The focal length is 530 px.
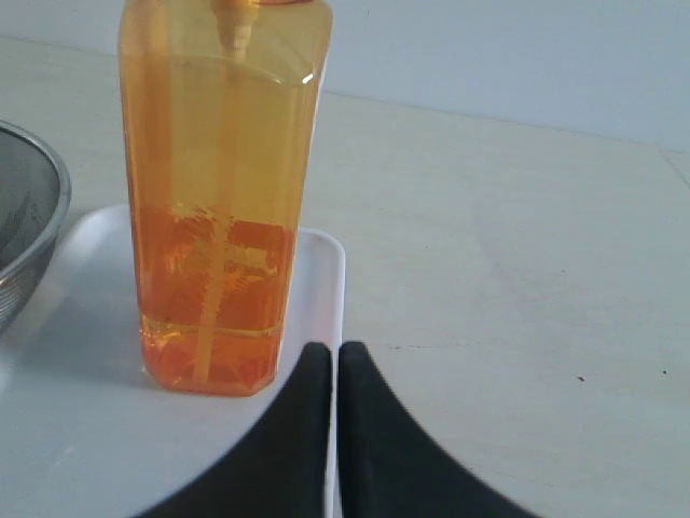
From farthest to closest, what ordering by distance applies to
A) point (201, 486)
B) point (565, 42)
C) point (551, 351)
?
point (565, 42), point (551, 351), point (201, 486)

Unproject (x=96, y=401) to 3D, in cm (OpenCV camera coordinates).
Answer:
(-14.0, 9.3, 30.3)

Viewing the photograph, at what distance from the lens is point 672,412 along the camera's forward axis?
354 mm

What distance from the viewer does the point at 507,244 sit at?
19.11 inches

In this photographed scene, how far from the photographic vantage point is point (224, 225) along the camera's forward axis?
23.9 centimetres

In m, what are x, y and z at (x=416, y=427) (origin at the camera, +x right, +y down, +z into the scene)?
(0.011, 0.029, 0.081)

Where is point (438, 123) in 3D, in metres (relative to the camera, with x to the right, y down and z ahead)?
(0.121, -0.146, 0.681)

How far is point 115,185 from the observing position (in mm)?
476

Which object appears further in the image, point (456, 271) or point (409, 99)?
point (409, 99)

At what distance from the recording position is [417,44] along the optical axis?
0.66 metres

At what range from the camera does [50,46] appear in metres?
0.70

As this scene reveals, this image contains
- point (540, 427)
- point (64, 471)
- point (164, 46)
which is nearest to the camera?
point (164, 46)

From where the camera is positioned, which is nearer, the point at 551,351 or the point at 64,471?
the point at 64,471

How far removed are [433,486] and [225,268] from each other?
203mm

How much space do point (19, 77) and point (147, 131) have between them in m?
0.53

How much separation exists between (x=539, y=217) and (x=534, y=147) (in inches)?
6.55

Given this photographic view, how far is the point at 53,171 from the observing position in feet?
1.13

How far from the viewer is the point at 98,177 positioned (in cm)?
48.2

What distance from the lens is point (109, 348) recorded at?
0.33 metres

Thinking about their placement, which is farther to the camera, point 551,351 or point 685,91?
point 685,91

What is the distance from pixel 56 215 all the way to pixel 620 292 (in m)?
0.42

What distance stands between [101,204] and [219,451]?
0.25 metres

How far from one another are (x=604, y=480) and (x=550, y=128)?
0.51 metres
